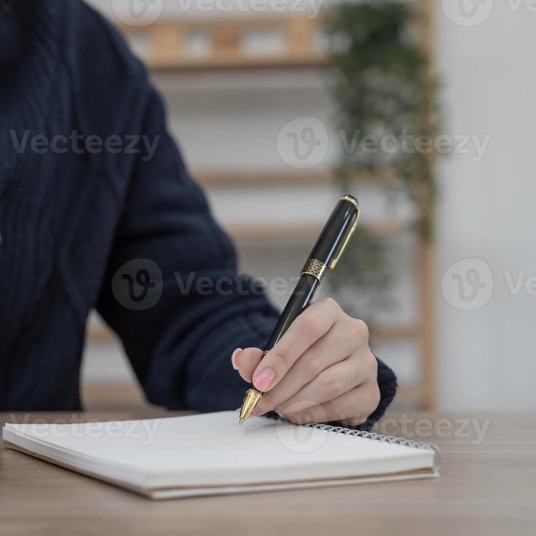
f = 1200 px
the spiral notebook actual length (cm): 23.1
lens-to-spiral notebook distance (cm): 64.1
